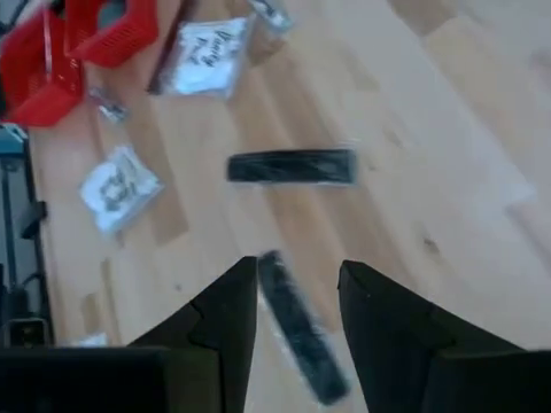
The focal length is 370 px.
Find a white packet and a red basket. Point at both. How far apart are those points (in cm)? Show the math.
White packet: at (121, 185), depth ≈ 41.5 cm
Red basket: at (106, 46), depth ≈ 45.3 cm
Gap across the image ≈ 17.6 cm
Depth gap = 45.3 - 41.5 = 3.8 cm
Straight-line distance = sqrt(gap across the image^2 + depth gap^2) = sqrt(17.6^2 + 3.8^2) = 18.0 cm
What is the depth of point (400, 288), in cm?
8.2
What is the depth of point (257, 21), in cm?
38.7
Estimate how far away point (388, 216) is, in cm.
28.2
